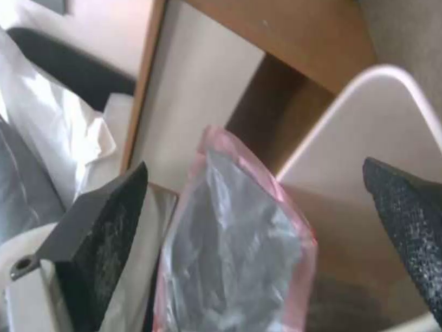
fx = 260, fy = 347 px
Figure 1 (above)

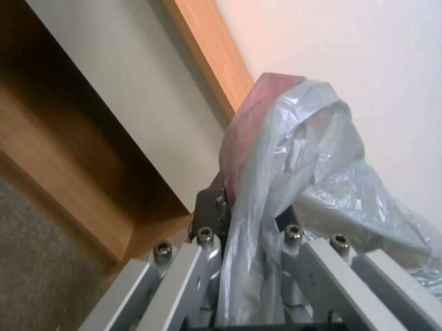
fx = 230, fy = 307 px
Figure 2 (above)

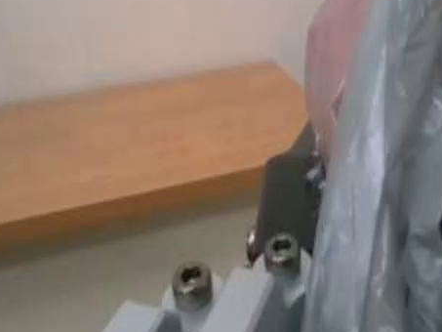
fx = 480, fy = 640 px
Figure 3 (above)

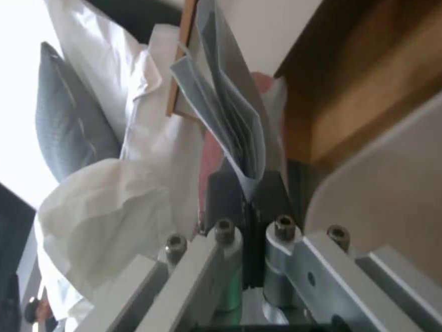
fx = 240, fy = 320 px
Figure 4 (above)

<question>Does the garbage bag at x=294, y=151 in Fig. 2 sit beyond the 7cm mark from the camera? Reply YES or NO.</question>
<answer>YES</answer>
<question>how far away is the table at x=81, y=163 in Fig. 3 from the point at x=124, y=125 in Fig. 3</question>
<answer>8.3cm</answer>
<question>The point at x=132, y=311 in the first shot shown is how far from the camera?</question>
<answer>57.1cm</answer>
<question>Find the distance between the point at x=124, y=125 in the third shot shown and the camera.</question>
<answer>51.2cm</answer>
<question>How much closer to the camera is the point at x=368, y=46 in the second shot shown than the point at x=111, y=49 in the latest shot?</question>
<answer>11.4cm</answer>
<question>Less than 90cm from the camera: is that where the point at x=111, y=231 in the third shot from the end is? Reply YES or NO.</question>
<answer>YES</answer>
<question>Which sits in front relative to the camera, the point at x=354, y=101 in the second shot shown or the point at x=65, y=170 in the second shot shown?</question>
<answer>the point at x=65, y=170 in the second shot shown</answer>
